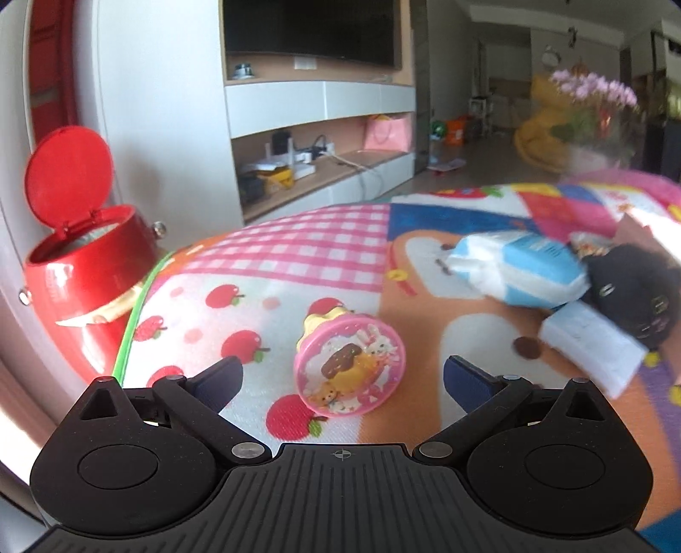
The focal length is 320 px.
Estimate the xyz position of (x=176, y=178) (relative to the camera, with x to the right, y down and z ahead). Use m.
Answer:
(-0.516, -0.322, 0.864)

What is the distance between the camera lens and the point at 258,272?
10.68 inches

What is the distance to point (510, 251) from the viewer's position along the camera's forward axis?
8.02 inches

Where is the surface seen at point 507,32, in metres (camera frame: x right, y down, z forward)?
(2.875, -4.301, 3.644)

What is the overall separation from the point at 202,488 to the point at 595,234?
491 millimetres

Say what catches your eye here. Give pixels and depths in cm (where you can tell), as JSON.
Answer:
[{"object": "red bin", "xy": [85, 264], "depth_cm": 32.7}, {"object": "black plush", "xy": [630, 289]}, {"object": "flat white box", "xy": [592, 345], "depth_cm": 15.8}, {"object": "blue-and-white wipes pack", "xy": [517, 268], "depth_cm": 19.7}, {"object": "round pink toy", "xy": [349, 370], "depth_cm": 13.0}]

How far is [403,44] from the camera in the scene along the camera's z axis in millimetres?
1875

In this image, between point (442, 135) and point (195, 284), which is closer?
point (195, 284)

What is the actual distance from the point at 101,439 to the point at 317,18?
1798 millimetres

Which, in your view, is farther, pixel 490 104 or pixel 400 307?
pixel 490 104

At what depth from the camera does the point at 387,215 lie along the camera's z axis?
14.64 inches

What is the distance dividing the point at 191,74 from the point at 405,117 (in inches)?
65.82

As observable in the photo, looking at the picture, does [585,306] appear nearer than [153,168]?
Yes

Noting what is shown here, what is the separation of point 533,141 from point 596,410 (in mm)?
2023

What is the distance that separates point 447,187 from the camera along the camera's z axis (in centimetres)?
216.0

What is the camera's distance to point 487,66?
14.254 feet

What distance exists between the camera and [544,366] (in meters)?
0.172

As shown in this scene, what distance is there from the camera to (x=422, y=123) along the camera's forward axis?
2.319 meters
